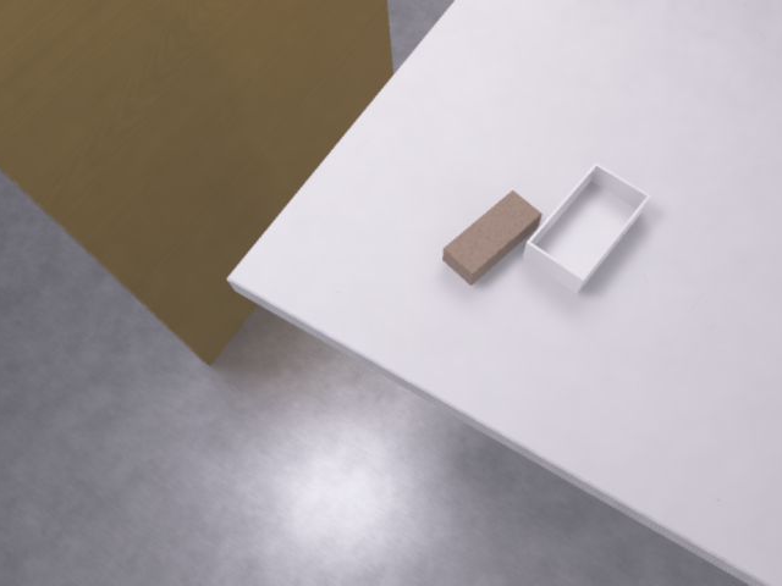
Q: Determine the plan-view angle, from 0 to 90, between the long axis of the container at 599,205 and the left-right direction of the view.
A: 49°
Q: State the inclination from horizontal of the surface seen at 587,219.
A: 0°
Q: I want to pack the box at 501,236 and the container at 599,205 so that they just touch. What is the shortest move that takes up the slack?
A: 0.3 in
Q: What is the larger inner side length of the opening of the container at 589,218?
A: 4.4 in
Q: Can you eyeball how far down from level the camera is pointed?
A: 64°
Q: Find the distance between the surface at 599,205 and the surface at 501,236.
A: 4.5 in
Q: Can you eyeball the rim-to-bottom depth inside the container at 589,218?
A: 1.0 in
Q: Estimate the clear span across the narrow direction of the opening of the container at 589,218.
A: 2.2 in
